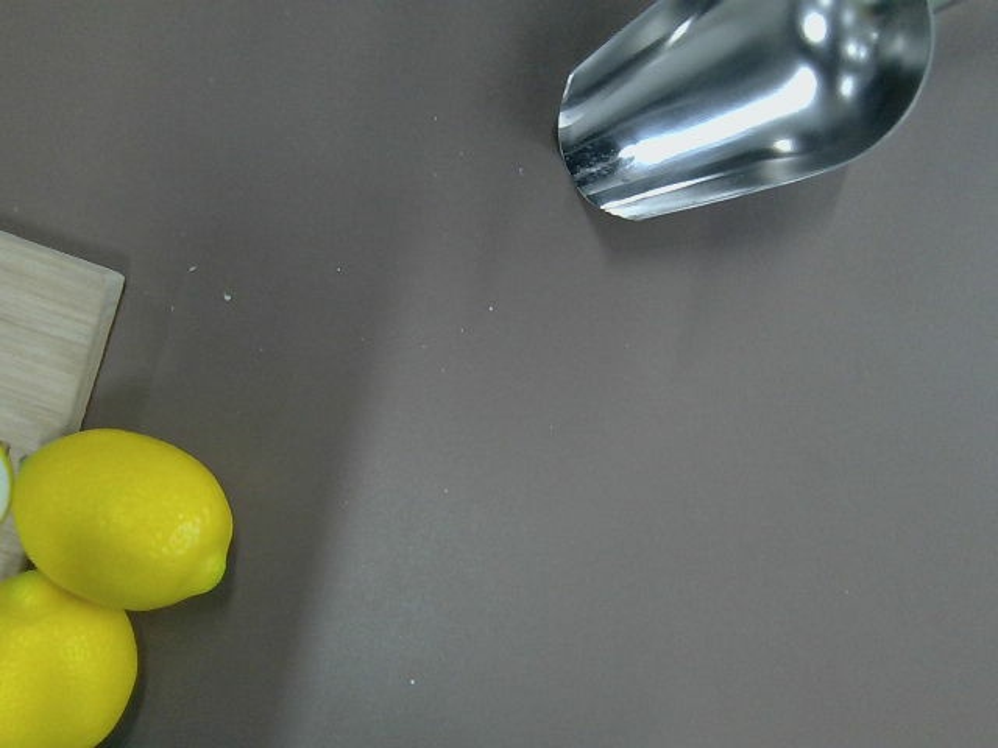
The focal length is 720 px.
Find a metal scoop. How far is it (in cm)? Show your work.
Location: (719, 100)
Opposite edges: (560, 109), (908, 109)
Size in pixels = 908 - 560 = 348 px
Physical size ≈ 14.0 cm
Distance = focal length * physical size / size in pixels = 720 * 14.0 / 348 = 29.0 cm
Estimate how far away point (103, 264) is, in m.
0.322
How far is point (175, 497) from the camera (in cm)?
28.5
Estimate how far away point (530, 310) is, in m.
0.329
